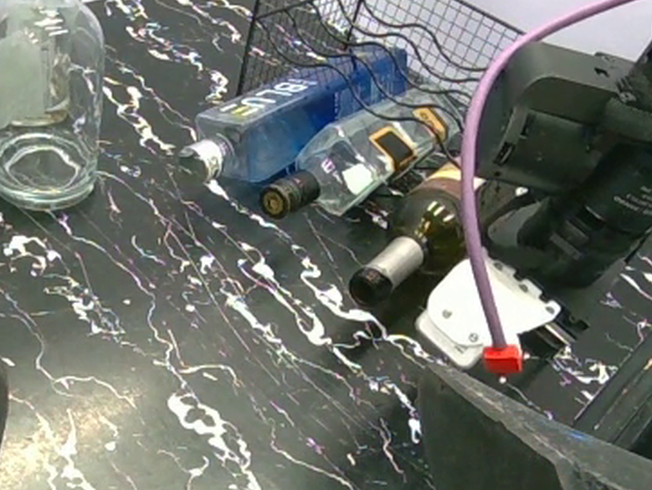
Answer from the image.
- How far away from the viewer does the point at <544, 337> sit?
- ~45.3 centimetres
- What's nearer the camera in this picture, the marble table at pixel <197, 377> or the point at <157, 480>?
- the point at <157, 480>
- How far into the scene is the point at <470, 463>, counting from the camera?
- ~12.4 centimetres
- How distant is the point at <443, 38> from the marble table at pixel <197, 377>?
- ~59.9 centimetres
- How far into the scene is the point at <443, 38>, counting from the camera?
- ~92.1 centimetres
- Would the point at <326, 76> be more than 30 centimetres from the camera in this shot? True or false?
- true
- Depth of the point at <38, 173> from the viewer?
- ~54.4 centimetres
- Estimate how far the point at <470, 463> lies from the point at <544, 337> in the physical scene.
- ~34.7 centimetres
